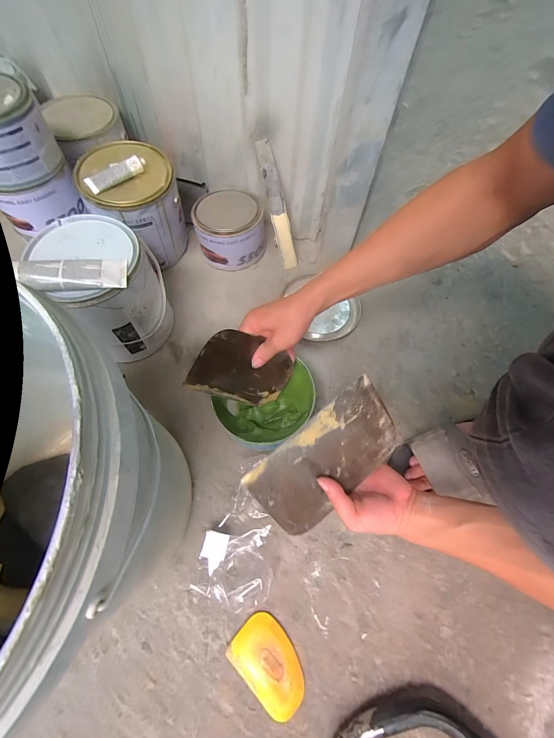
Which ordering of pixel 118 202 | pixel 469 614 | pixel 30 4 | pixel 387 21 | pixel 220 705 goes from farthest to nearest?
1. pixel 30 4
2. pixel 118 202
3. pixel 469 614
4. pixel 220 705
5. pixel 387 21

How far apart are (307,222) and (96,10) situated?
18.55 inches

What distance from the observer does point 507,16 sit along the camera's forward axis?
1254mm

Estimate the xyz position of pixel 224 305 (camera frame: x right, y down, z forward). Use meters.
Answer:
(-0.104, -0.126, 0.617)

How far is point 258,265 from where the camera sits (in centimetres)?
64.0

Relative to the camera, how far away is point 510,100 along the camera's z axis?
0.971m

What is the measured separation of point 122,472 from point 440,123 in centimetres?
116.4

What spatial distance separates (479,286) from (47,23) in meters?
0.962

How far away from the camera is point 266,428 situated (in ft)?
1.608

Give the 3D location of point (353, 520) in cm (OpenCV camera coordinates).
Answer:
(8.6, 17.1, 35.0)

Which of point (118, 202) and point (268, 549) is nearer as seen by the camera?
point (268, 549)

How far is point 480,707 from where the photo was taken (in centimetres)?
37.7

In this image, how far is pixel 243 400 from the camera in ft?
1.601

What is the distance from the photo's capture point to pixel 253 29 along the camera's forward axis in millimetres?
425

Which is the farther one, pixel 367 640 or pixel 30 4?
pixel 30 4

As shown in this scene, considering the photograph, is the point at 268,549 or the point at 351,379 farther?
the point at 351,379

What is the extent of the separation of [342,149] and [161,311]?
38.2cm

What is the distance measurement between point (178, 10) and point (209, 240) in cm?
31.1

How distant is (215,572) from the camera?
424 millimetres

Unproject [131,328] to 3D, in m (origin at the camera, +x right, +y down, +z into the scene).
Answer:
(-0.223, -0.062, 0.480)

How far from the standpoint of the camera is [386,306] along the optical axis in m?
0.608

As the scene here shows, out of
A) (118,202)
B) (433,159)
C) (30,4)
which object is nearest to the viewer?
(118,202)

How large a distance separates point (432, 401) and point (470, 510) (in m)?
0.241
